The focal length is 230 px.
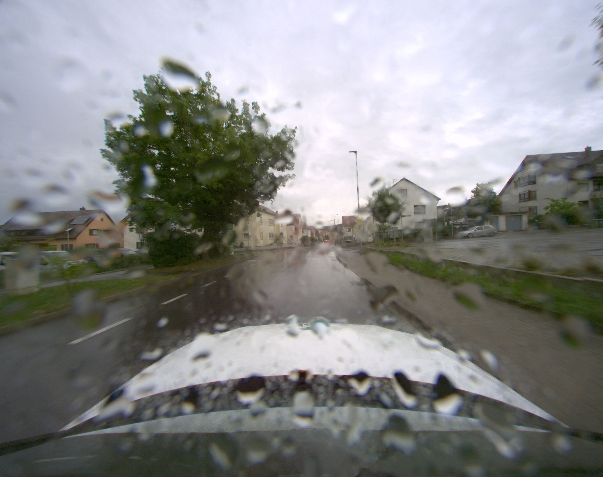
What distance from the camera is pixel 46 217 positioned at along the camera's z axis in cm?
4296

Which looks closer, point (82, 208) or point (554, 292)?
point (554, 292)

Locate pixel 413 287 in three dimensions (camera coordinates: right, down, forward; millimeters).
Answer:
(2980, 1383, 6231)

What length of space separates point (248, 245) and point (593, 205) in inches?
2077

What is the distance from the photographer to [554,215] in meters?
32.6

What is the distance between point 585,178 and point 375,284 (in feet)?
158

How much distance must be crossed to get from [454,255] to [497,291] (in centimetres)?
445

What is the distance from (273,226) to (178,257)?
3576 cm

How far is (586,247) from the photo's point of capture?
8454 mm

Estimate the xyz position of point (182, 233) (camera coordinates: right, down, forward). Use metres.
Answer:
(-7.04, -0.21, 12.93)

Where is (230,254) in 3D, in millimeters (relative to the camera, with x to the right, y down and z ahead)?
(-6133, 1404, 18314)

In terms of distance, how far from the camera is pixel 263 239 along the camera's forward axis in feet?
138

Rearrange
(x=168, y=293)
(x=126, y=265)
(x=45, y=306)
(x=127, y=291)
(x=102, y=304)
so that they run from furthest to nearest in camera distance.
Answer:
(x=126, y=265), (x=168, y=293), (x=127, y=291), (x=102, y=304), (x=45, y=306)

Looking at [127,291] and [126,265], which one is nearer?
[127,291]

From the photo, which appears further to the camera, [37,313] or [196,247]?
[196,247]

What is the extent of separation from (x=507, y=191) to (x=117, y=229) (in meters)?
78.9

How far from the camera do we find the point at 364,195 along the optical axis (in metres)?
17.6

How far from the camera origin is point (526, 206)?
3965 centimetres

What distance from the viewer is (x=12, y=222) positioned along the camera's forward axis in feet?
142

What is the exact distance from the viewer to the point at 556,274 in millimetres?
4346

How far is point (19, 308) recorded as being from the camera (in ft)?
16.0

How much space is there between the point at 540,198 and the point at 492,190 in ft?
28.1

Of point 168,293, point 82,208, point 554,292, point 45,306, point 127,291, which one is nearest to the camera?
point 554,292
